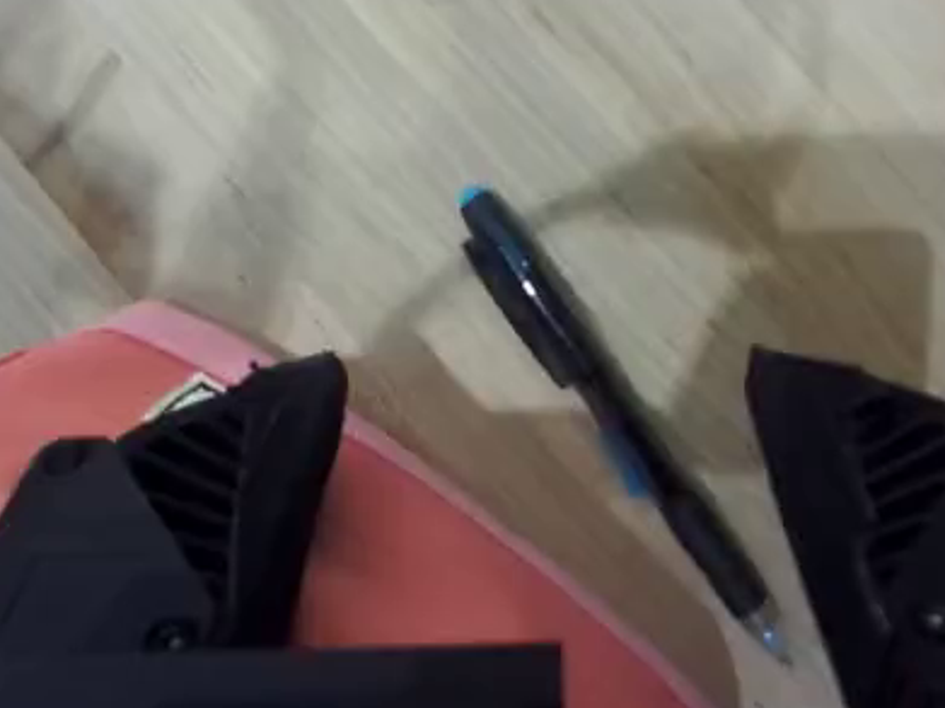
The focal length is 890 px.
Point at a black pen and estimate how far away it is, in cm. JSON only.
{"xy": [605, 409], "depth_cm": 22.9}
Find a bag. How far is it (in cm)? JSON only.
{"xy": [1, 445], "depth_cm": 20.1}
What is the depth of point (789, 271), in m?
0.22
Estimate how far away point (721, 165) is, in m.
0.22
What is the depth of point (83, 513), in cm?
15.9
